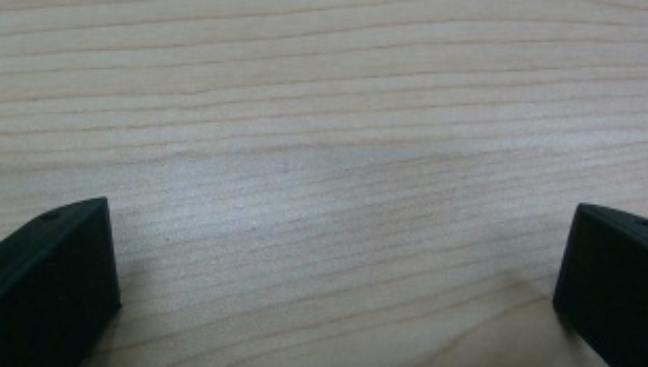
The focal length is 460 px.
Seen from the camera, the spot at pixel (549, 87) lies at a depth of 13 centimeters.
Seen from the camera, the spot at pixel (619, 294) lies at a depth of 7 centimeters.
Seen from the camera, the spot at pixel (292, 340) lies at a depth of 9 centimeters.
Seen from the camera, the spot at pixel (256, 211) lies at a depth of 11 centimeters.
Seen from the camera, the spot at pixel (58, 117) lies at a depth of 11 centimeters.
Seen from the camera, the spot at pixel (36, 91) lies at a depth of 12 centimeters.
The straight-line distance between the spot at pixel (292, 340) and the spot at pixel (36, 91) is 9 centimeters.
